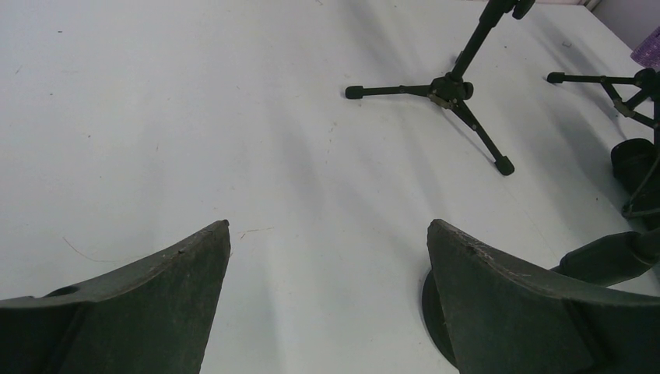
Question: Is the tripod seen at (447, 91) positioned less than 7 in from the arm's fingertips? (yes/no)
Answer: No.

